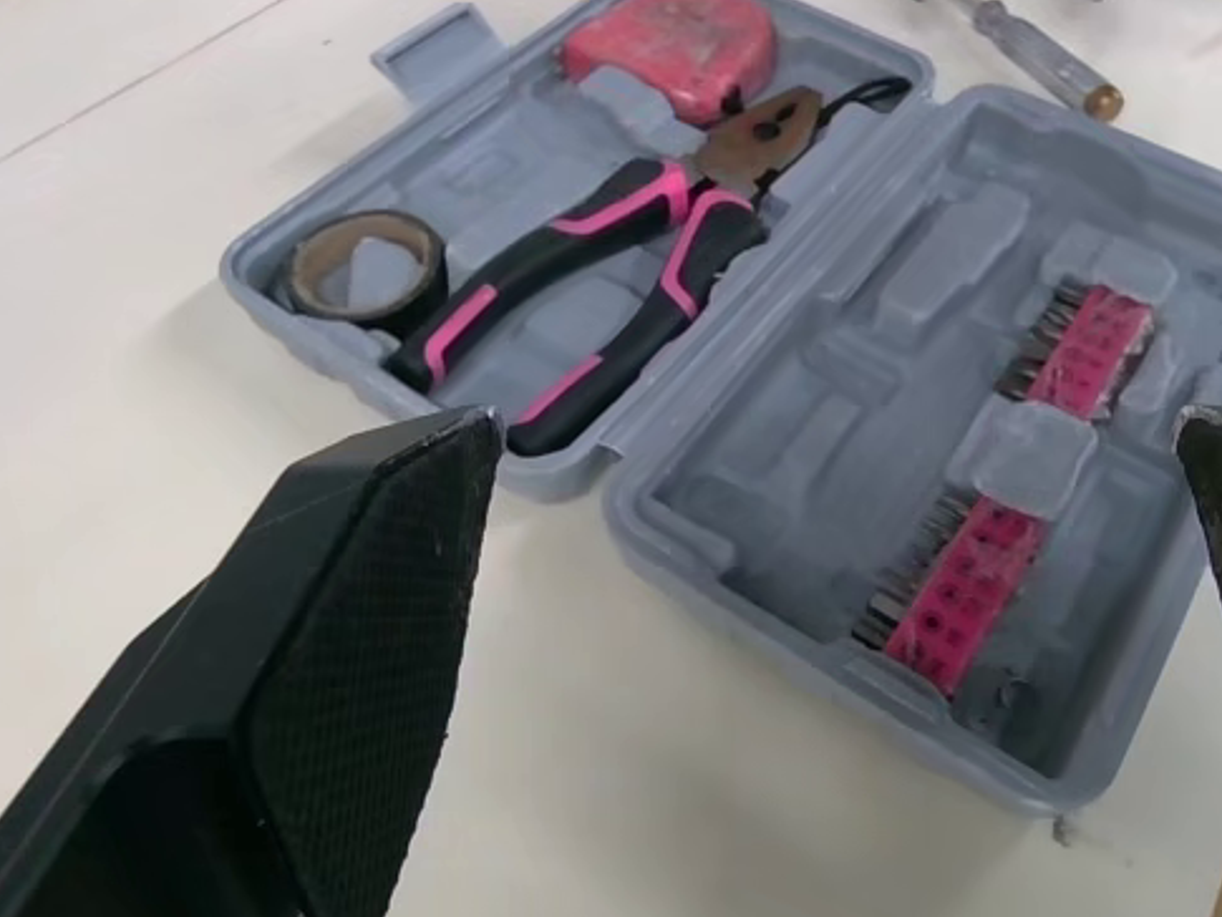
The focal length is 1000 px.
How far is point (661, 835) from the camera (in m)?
0.193
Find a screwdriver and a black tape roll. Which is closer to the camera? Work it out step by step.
Screwdriver: pixel (1034, 51), depth ≈ 35.3 cm
Black tape roll: pixel (328, 245), depth ≈ 27.5 cm
Compare the depths: 27.5 < 35.3
Closer: black tape roll
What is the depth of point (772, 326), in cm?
25.5
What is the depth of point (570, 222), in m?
0.275
